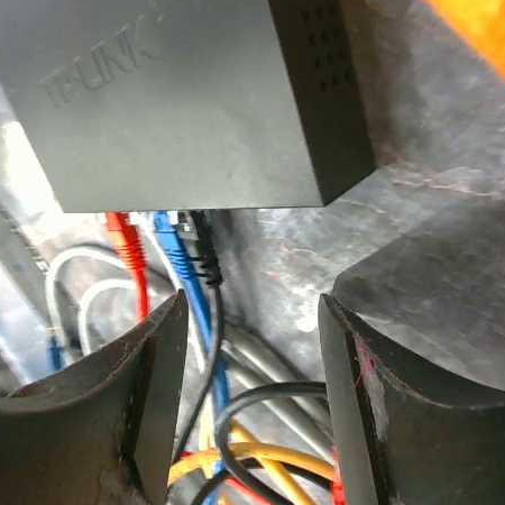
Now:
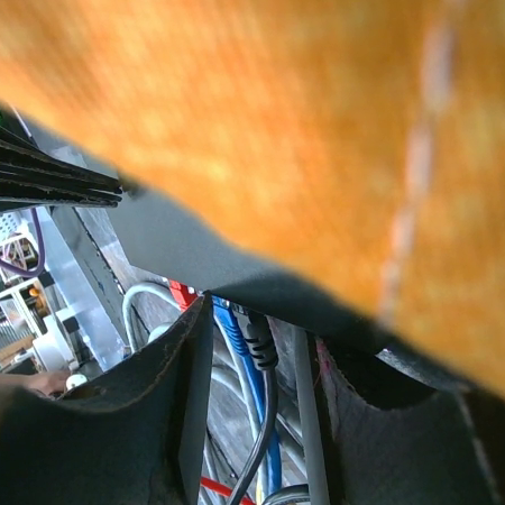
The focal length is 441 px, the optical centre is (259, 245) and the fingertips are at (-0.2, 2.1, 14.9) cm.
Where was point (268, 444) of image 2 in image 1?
[216, 371]
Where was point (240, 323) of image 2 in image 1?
[186, 243]
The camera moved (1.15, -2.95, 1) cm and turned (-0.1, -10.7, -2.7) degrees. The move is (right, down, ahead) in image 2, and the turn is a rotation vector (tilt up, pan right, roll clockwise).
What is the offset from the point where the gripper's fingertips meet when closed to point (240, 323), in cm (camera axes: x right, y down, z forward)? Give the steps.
Match in image 1: (186, 243)
Lens distortion: small
Without the rotation = (186, 243) rotated by (0.1, 10.7, 2.7) degrees = (269, 241)
Parallax in y = 241 - 323 = -82 px
Pixels from centre = 241 - 245 = -4 px
Depth = (focal length × move down - pixels from centre × move ahead) / parallax = (441 × (-2.95) - (-4) × 1) / (-82) = (-1300.95 - (-4)) / (-82) = -1296.95 / (-82) = 15.8 cm
Right of the camera = (x - centre x) × depth / focal length = (240 - 259) × 15.8 / 441 = -0.7 cm
Down from the camera = (y - centre y) × depth / focal length = (323 - 245) × 15.8 / 441 = 2.8 cm
From the fingertips = (right, down, depth) - fingertips = (-0.7, 2.8, 15.8) - (-0.2, 2.1, 14.9) = (-0.5, 0.7, 0.9) cm
If I closed now, would that point be between the fingertips? maybe
